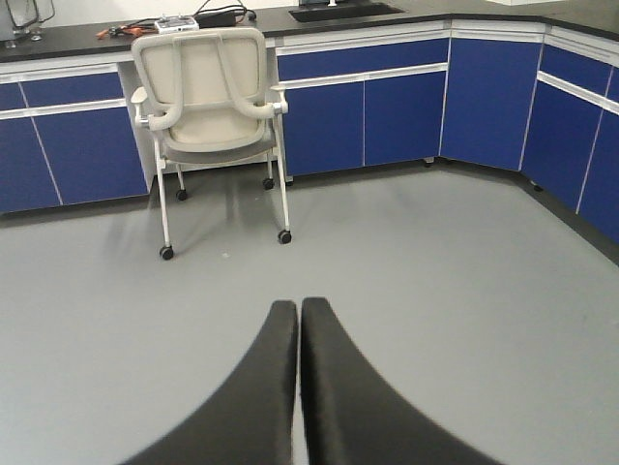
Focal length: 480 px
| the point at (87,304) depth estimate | 1.66 meters |
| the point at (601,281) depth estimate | 1.59 meters |
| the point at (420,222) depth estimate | 1.98 meters |
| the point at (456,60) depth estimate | 2.11 meters |
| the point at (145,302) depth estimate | 1.65 meters |
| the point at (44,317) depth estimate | 1.62 meters |
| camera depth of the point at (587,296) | 1.53 meters |
